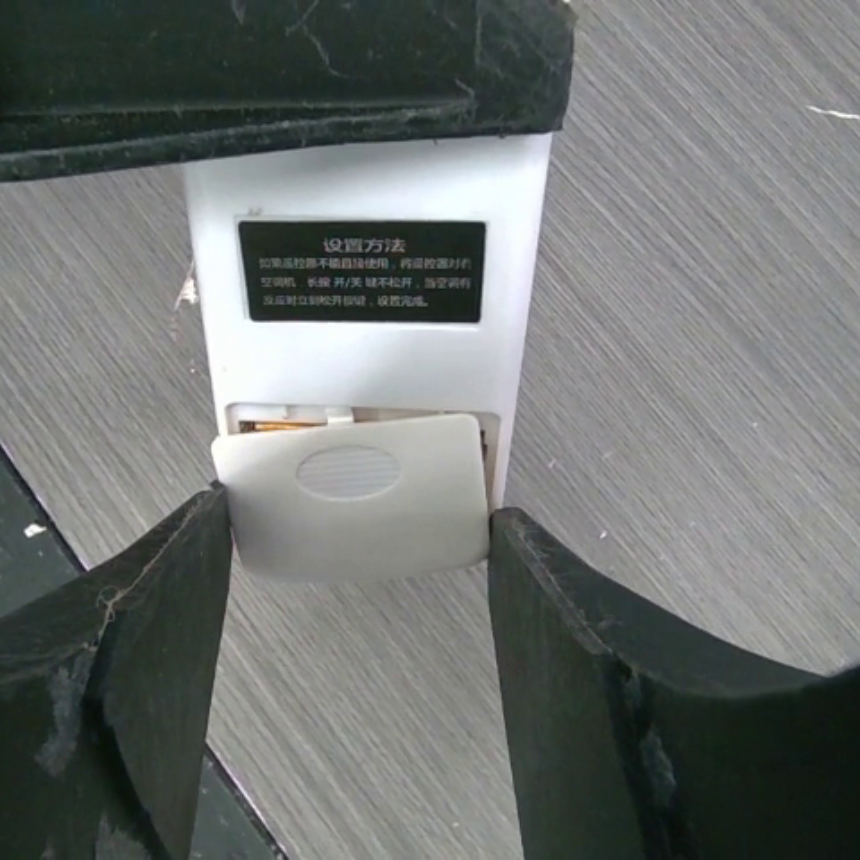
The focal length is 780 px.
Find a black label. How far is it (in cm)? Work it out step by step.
Pixel: (330, 269)
Edge pixels: (246, 272), (482, 272)
Size in the image = 482 - 246 = 236 px
Actual size: about 3.6 cm
Depth = focal length * actual size / size in the image = 780 * 3.6 / 236 = 11.9 cm
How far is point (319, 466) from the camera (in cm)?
14.1
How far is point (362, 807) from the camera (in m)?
0.294
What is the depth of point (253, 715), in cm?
29.9
